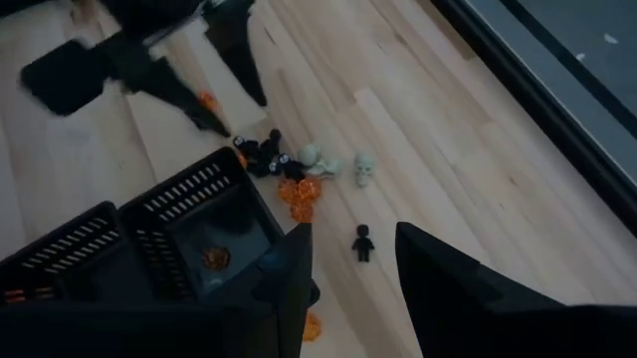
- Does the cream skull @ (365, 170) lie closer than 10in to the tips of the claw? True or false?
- true
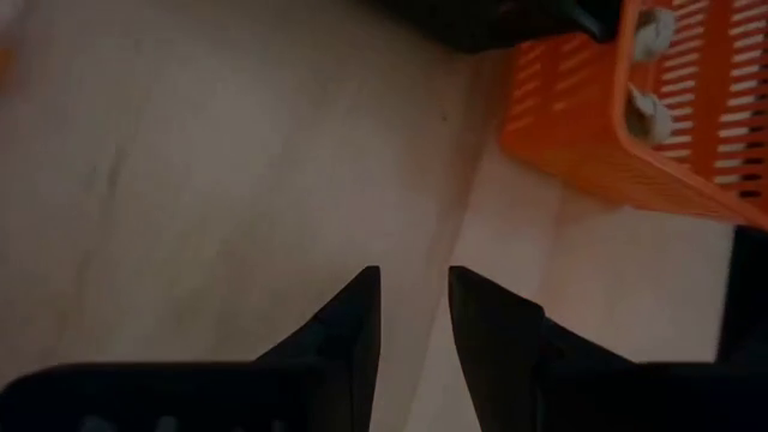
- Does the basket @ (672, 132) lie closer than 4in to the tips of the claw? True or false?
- false
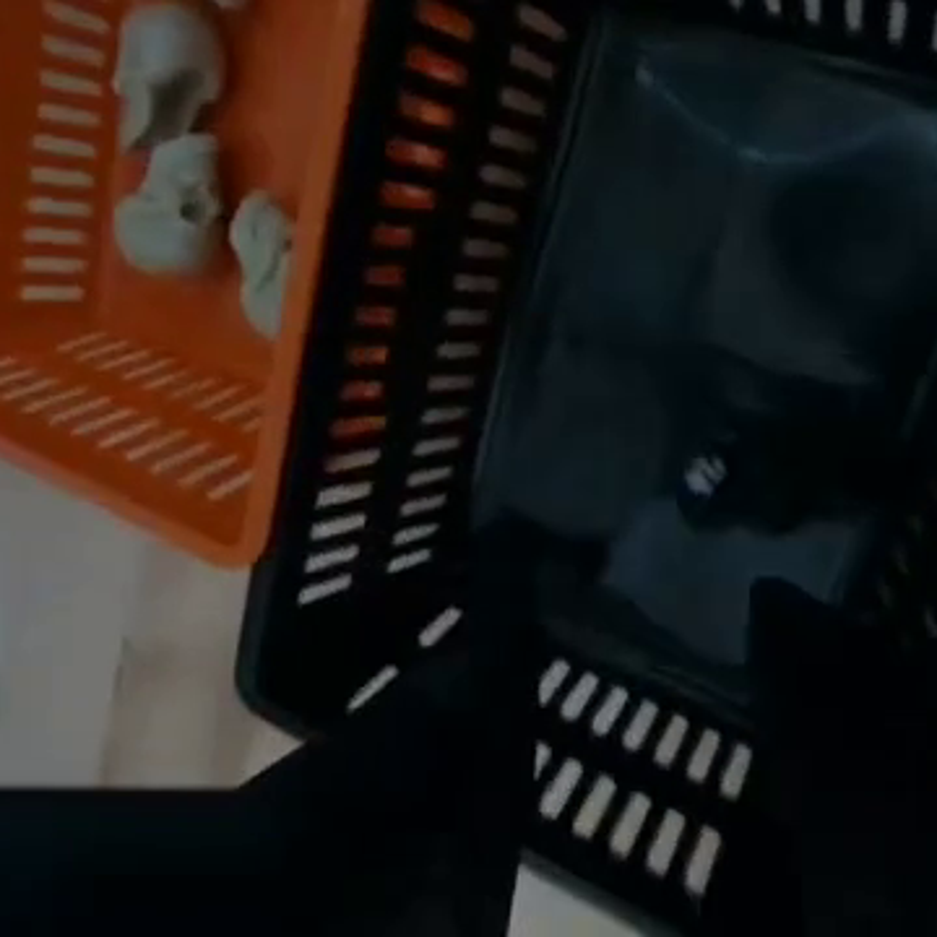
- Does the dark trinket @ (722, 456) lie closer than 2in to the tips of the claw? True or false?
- false
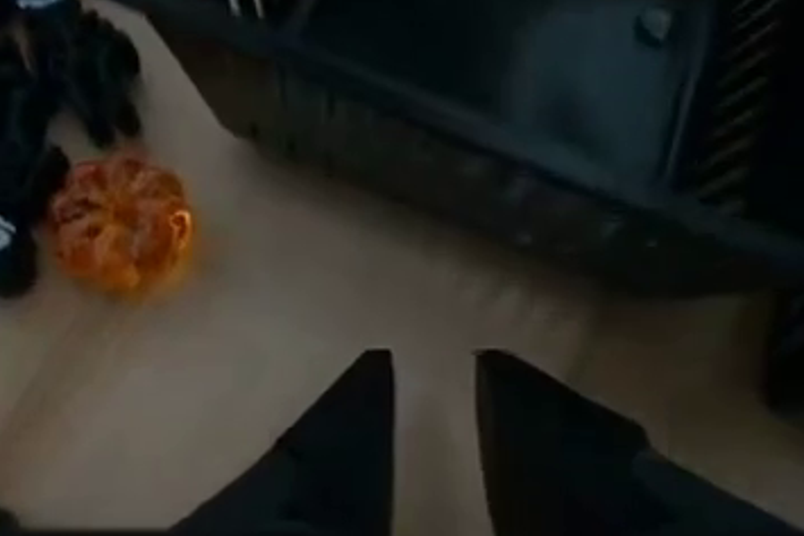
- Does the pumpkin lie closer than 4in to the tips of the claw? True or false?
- true
